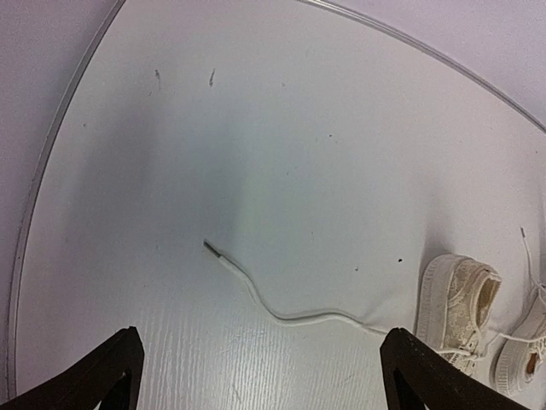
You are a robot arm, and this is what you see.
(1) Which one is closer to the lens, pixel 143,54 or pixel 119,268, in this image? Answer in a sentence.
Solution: Pretty sure it's pixel 119,268.
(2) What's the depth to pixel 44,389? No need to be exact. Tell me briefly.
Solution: Around 2 inches.
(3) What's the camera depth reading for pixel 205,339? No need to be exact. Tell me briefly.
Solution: Roughly 10 inches.
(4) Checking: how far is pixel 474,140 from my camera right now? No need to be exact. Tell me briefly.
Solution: 15 inches, roughly.
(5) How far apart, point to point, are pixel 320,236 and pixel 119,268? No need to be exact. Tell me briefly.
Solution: About 8 inches.
